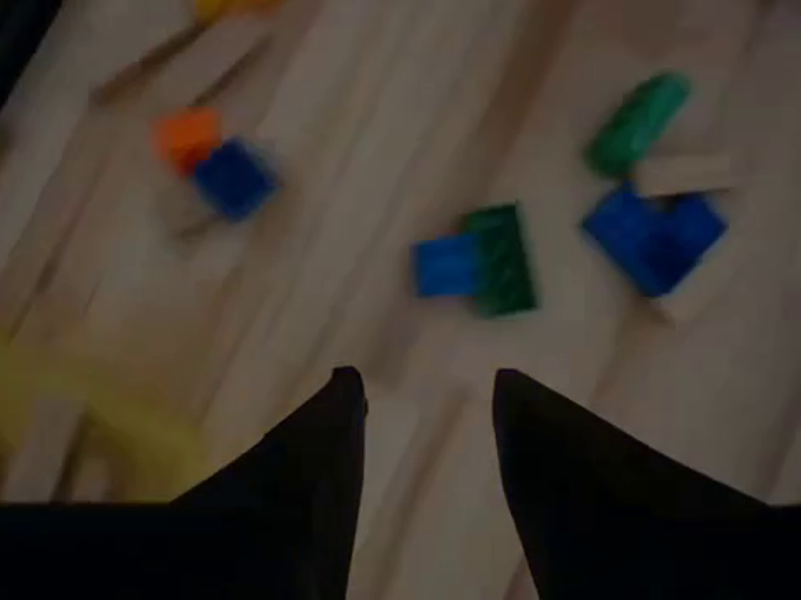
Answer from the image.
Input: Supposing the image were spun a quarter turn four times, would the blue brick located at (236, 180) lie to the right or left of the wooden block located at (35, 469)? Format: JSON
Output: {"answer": "right"}
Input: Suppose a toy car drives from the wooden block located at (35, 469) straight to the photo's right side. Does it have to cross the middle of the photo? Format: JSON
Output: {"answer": "yes"}
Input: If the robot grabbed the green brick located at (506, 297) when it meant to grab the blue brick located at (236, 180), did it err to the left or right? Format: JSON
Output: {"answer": "right"}
